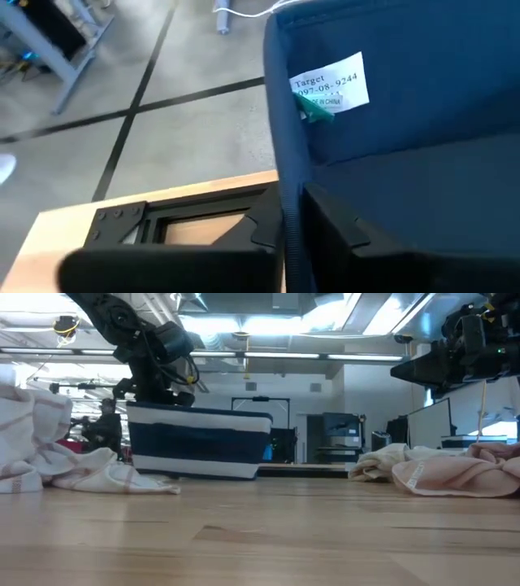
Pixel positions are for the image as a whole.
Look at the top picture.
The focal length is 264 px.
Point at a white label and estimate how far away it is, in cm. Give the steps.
Pixel: (330, 85)
Endpoints: (325, 67), (342, 112)
Size in pixels = √((342 - 325)² + (112 - 67)²) = 48 px
Real size ≈ 3.8 cm
Depth = focal length × real size / size in pixels = 264 × 3.8 / 48 = 20.9 cm
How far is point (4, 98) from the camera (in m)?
2.424
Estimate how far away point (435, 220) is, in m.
0.199
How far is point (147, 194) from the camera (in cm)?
32.0
